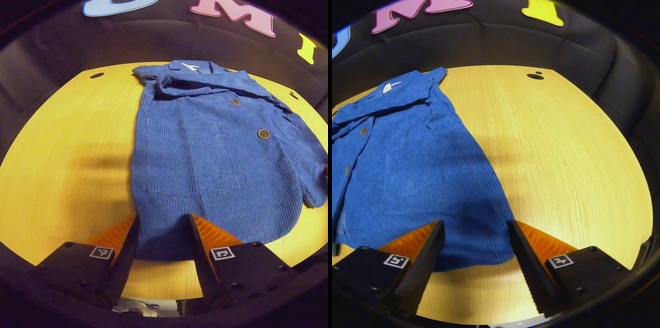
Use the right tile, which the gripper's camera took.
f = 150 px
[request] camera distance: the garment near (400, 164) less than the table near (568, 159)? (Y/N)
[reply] Y
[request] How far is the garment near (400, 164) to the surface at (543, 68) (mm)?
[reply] 662 millimetres
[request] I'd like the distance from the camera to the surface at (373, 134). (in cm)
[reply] 20.2 centimetres
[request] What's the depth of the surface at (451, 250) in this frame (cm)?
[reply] 11.8 centimetres
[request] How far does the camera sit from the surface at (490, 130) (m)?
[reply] 0.227 metres
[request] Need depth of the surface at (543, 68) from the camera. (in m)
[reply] 0.478 metres
